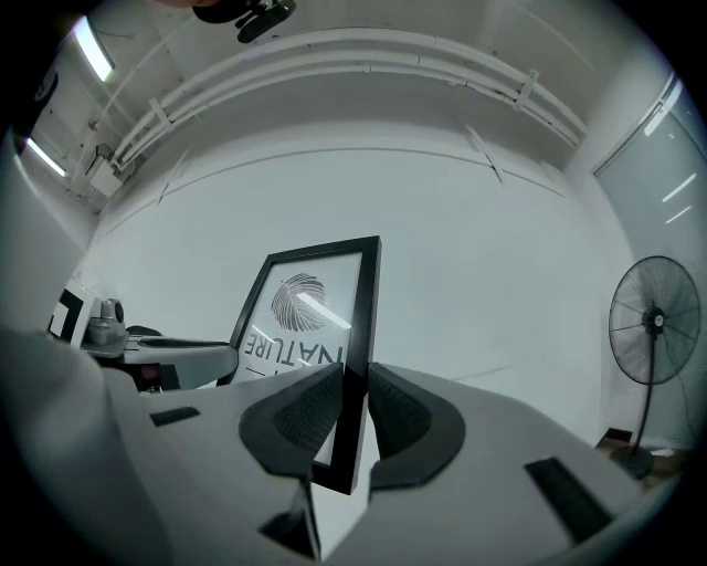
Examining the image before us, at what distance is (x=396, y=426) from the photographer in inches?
2.76

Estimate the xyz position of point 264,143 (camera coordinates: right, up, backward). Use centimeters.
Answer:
(-60.7, 93.5, -86.6)

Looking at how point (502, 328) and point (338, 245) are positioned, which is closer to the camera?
point (338, 245)

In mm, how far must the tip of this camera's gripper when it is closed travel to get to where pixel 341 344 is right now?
16

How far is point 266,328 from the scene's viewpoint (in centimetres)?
14.4

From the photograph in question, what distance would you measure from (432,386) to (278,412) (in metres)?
0.071

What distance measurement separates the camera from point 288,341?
134 mm

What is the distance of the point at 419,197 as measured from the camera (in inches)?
26.57

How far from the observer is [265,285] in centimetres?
16.8

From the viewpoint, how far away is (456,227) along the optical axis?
2.062 feet

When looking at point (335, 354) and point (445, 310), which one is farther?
point (445, 310)

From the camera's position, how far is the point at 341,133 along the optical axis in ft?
2.790

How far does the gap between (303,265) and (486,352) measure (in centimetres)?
68.4

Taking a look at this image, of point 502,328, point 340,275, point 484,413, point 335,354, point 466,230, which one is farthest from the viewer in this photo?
point 466,230

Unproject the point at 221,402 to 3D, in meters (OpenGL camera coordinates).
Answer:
(-0.055, -0.051, -0.049)

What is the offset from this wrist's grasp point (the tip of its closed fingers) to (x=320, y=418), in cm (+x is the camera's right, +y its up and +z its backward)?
(-1.1, -2.4, 3.0)

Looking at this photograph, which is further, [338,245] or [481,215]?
[481,215]

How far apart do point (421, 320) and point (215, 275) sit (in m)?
0.842

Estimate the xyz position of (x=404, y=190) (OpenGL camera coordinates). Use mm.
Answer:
(232, 405, -686)

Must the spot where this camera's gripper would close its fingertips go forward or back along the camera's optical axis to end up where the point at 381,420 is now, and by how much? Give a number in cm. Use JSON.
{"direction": "back", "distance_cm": 2.4}

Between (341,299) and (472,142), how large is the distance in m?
1.532

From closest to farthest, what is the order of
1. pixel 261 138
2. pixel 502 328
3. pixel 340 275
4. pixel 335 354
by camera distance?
pixel 335 354, pixel 340 275, pixel 502 328, pixel 261 138

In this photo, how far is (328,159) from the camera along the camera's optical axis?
76.0cm

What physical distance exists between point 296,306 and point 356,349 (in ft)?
0.221

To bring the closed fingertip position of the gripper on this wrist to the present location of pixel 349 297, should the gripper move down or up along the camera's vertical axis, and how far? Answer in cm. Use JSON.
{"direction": "up", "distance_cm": 3.9}

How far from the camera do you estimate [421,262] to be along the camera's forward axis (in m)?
0.590

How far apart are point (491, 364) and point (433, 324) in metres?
0.286
